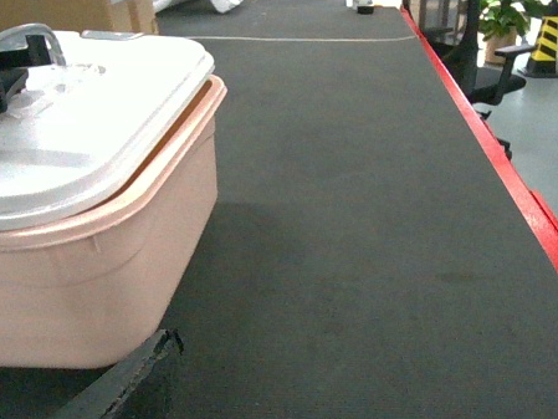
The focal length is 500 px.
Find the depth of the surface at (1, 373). 39.2 centimetres
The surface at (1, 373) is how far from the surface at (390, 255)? 34.8 centimetres
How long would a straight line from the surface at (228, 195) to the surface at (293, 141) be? 20.6 centimetres
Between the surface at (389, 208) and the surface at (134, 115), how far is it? 32.6 centimetres
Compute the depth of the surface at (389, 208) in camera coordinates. 58.9 centimetres
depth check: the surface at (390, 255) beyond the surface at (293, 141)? no
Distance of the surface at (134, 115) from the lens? 37.4 centimetres
